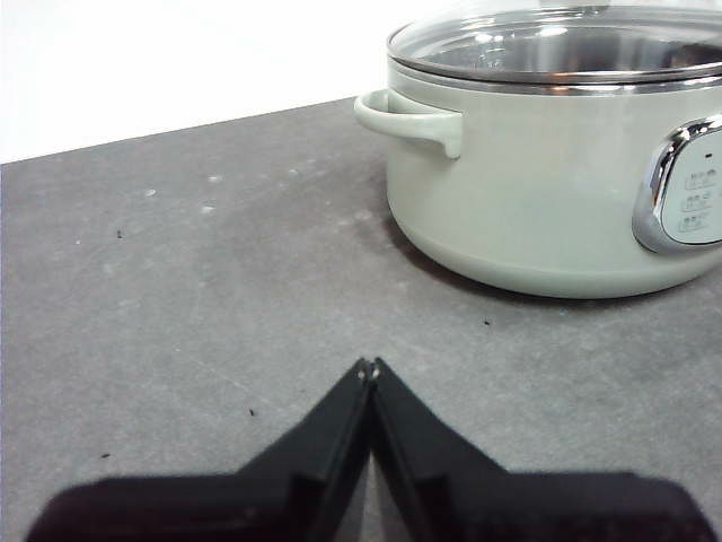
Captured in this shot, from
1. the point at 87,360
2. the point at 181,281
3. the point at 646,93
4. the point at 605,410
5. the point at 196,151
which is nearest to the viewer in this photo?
the point at 646,93

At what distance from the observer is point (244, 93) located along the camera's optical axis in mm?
726

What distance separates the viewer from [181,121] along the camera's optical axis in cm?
70.0

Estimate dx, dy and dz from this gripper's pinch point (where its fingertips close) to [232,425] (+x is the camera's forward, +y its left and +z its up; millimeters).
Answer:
(133, 70, -52)

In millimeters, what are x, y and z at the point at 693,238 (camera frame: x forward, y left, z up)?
(266, -167, 17)

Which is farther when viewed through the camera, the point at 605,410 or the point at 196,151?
the point at 196,151

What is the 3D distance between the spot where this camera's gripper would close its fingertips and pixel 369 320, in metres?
0.195

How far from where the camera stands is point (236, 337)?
324 millimetres

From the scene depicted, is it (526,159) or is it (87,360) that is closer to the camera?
(526,159)

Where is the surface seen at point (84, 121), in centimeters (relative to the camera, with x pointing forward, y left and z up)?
(65.7, 36.4, 19.2)

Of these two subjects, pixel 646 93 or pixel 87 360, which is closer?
pixel 646 93

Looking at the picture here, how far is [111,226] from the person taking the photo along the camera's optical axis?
0.465 m

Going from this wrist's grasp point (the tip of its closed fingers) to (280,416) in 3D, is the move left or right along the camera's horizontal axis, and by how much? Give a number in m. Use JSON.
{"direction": "left", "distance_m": 0.047}

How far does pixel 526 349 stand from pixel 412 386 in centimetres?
7.1

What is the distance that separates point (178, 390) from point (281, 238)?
0.552 feet

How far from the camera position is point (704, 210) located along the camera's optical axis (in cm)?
25.9

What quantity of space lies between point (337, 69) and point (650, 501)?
2.528ft

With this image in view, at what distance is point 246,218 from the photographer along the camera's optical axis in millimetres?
459

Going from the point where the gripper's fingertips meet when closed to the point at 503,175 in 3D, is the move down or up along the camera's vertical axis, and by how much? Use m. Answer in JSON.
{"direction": "up", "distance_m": 0.078}

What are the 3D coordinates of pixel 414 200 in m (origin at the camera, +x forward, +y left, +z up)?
(0.331, -0.029, 0.046)

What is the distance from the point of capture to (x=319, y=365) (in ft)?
0.975

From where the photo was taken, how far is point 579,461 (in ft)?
0.768

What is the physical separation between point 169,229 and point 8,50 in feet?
1.174

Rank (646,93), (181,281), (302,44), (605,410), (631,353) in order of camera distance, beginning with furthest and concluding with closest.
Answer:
(302,44), (181,281), (631,353), (605,410), (646,93)

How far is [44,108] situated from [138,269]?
1.244 ft

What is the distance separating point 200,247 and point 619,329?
1.031ft

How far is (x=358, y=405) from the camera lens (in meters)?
0.104
